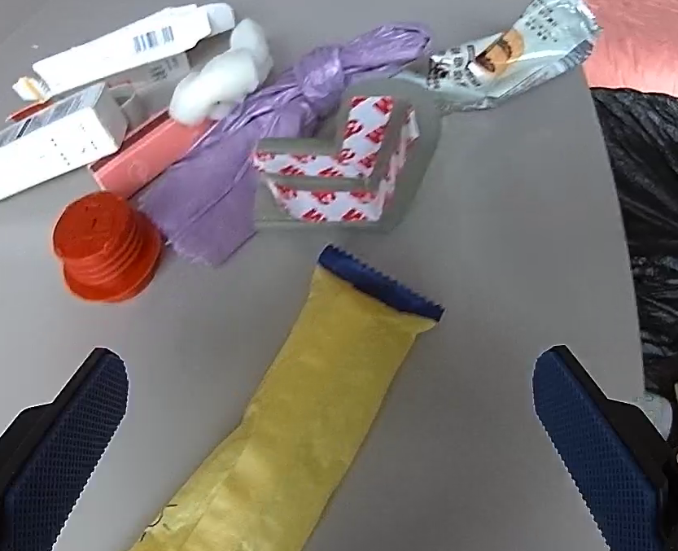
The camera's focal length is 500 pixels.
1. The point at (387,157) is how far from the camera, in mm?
171mm
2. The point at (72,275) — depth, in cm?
18.1cm
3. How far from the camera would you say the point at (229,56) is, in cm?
19.4cm
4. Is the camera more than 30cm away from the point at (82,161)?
nope
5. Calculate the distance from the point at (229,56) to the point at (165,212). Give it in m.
0.071m
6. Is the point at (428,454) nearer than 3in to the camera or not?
nope
